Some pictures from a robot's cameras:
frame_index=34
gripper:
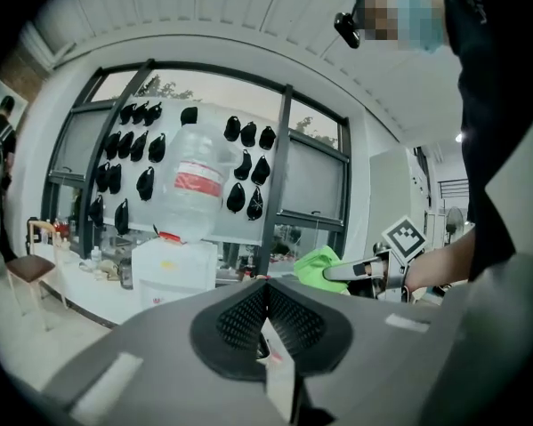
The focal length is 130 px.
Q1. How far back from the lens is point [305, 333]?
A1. 62 mm

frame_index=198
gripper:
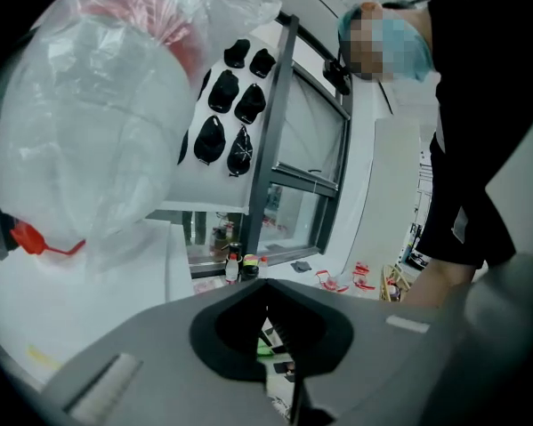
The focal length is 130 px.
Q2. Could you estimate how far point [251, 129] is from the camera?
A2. 691 mm

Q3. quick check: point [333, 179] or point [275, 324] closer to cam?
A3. Point [275, 324]

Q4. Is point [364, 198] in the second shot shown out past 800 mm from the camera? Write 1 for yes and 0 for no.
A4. 1

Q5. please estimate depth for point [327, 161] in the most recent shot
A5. 1078 mm

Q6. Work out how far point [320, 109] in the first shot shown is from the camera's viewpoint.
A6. 1440 mm

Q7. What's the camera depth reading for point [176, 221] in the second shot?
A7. 696 mm

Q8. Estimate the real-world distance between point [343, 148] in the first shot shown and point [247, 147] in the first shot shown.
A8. 1281 mm

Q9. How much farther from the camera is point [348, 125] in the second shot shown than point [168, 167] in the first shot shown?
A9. 705 mm

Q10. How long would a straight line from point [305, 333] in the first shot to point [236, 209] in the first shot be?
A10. 1047 mm

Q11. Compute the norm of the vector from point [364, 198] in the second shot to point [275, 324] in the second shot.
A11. 1305 mm

